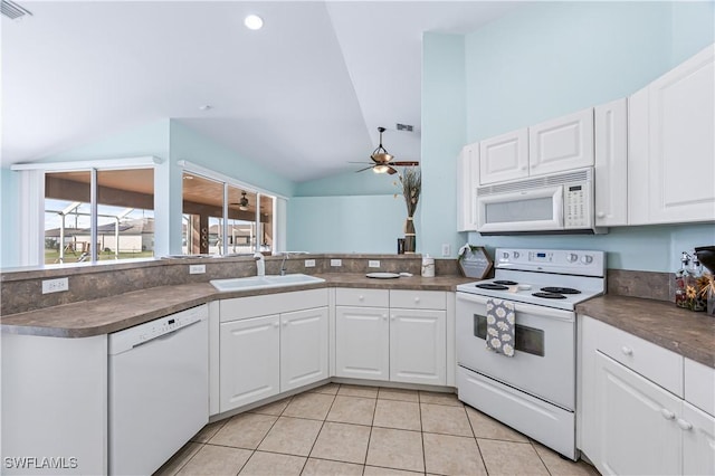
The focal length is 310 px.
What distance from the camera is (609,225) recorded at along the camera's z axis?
180cm

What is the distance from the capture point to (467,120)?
2.81 m

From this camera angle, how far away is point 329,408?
2160mm

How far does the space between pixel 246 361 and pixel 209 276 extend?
0.82 metres

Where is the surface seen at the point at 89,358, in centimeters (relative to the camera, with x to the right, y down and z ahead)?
(-108, 48, 124)

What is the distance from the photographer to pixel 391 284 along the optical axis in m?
2.33

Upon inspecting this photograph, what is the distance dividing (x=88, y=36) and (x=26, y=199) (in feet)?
10.4

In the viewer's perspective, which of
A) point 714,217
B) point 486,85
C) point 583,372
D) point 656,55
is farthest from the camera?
point 486,85

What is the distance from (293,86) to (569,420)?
3.88 metres

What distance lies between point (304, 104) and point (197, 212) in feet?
7.80

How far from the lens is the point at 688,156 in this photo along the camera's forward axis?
1383 millimetres

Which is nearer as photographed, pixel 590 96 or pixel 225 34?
pixel 590 96

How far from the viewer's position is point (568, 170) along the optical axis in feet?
6.33

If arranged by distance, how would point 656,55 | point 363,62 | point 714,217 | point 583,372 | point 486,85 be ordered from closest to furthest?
point 714,217, point 583,372, point 656,55, point 486,85, point 363,62

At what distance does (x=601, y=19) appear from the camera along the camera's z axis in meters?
2.09

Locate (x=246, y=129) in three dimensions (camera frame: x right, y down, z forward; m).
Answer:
(-1.64, -1.61, 4.55)

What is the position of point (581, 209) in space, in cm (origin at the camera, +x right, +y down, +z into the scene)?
(135, -17, 185)

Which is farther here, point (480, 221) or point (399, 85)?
point (399, 85)

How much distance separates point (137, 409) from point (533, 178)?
2568 millimetres

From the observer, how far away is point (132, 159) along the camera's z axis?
3936 mm

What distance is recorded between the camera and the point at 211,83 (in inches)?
132

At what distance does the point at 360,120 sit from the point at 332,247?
3381mm

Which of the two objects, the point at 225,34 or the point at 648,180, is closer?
the point at 648,180
